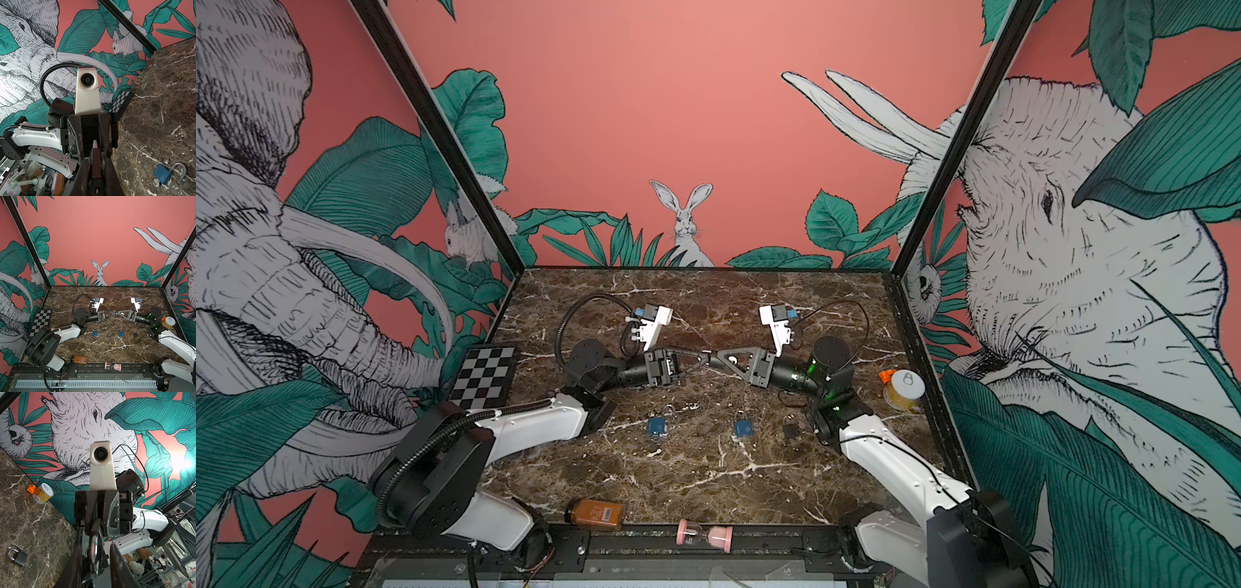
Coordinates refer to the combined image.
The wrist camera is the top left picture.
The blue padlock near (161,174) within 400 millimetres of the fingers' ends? Yep
